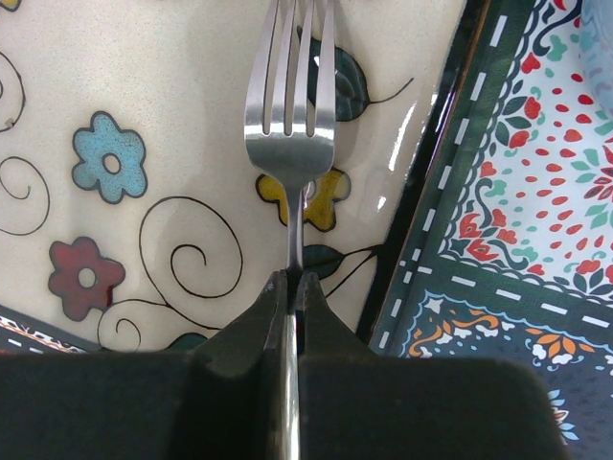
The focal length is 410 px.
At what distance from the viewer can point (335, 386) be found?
1.26 inches

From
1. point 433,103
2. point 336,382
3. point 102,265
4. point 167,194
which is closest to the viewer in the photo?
point 336,382

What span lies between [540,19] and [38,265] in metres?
0.22

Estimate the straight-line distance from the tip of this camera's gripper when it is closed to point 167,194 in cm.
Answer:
6.2

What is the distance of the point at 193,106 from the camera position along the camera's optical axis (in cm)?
14.5

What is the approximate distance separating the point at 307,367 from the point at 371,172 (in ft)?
0.34

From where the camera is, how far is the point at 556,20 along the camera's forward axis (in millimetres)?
116

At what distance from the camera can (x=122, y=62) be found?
147 millimetres

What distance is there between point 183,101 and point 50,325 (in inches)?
4.99

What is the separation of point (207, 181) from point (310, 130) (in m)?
0.05

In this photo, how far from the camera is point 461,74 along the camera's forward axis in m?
0.11

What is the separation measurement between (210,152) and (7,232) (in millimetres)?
114

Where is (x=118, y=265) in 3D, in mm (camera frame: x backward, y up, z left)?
(-180, -16, 82)

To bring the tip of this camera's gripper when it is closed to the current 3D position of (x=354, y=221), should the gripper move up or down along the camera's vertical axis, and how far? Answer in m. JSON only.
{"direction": "up", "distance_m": 0.021}

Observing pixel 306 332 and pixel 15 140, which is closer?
pixel 306 332

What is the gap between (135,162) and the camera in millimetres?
160

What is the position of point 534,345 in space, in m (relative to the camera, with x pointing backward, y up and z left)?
(-0.153, -0.043, -0.086)

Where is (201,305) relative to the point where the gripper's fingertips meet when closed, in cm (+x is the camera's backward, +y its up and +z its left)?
(-2.5, -1.3, 4.1)

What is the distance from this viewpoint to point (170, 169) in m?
0.16

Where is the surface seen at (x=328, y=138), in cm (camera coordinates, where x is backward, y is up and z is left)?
(-11.8, 2.6, -0.6)

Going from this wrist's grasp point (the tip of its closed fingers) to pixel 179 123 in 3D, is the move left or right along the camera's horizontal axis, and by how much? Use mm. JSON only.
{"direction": "left", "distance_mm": 42}

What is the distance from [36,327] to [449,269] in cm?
18.7

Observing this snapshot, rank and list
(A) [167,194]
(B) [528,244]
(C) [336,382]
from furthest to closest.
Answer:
1. (A) [167,194]
2. (B) [528,244]
3. (C) [336,382]

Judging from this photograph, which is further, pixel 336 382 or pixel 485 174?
pixel 485 174

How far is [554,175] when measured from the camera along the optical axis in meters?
0.13

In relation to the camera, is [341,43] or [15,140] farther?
[15,140]

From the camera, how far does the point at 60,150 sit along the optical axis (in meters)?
0.17
